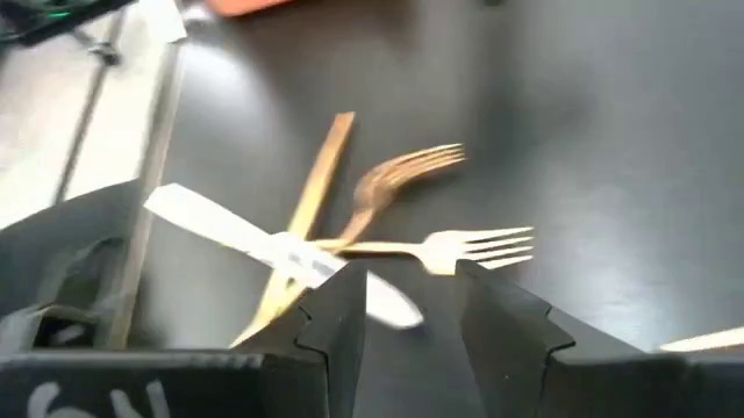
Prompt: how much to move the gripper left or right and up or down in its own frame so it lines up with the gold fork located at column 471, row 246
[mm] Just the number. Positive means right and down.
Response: (39, 32)

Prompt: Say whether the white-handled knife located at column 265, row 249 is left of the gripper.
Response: yep

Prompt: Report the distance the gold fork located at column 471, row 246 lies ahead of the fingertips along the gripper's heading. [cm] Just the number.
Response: 8.4

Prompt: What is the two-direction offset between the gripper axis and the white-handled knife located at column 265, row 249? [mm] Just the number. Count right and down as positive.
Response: (-82, 52)

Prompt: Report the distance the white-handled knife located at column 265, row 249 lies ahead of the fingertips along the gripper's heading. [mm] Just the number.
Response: 120

